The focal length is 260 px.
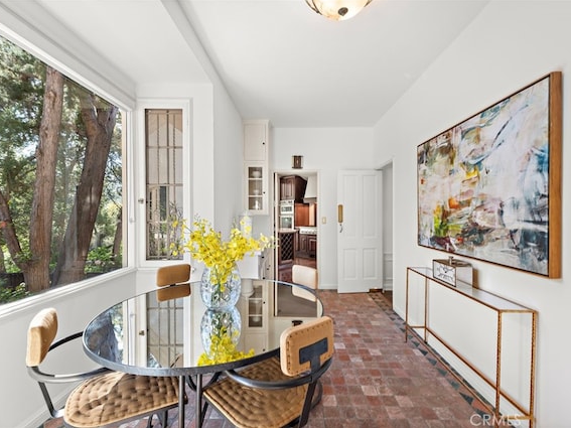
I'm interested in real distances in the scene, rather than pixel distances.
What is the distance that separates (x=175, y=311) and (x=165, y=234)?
136cm

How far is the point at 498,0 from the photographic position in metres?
1.67

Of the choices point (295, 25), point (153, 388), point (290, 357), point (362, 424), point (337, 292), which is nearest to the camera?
point (290, 357)

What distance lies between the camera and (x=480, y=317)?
1.86 metres

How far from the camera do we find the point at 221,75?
281 centimetres

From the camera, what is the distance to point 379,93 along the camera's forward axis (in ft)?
10.4

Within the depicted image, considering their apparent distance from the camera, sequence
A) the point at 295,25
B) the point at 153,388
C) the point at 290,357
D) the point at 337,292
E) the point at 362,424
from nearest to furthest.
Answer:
the point at 290,357 → the point at 153,388 → the point at 362,424 → the point at 295,25 → the point at 337,292

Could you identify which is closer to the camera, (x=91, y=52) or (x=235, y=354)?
(x=235, y=354)

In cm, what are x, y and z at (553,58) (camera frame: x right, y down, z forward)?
(144, -83, 134)

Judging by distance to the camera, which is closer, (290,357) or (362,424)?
(290,357)

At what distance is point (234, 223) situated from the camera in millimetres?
3688

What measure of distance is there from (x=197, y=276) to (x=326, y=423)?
1.74 metres

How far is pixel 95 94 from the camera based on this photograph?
2.27 meters

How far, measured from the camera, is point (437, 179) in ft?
7.84

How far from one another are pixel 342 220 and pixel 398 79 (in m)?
2.23

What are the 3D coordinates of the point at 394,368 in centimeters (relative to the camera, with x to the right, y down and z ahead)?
(94, 133, 218)

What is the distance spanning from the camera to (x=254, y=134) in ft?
14.1

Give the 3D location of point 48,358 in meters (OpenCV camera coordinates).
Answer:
(-1.57, 0.96, 1.73)

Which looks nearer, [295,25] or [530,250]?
[530,250]

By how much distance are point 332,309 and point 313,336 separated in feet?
8.85

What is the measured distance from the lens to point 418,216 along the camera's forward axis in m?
2.77

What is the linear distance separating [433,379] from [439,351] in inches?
18.5

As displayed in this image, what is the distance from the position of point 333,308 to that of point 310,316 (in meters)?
2.25
